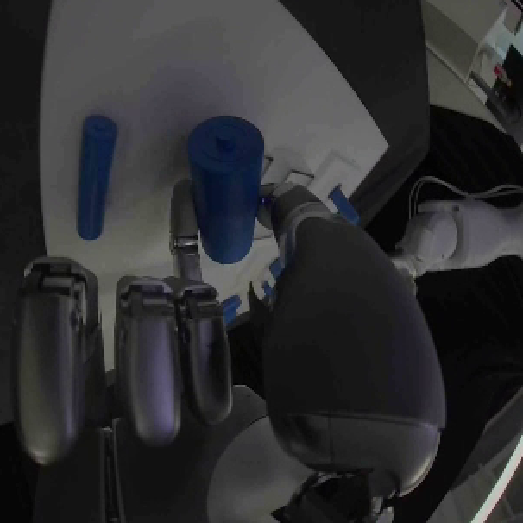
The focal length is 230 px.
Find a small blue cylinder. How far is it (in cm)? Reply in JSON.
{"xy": [99, 133], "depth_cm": 7.7}
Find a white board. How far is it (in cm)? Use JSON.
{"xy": [154, 30], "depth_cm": 7.3}
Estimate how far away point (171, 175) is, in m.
0.130
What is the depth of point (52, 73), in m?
0.061
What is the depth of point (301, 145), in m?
0.178
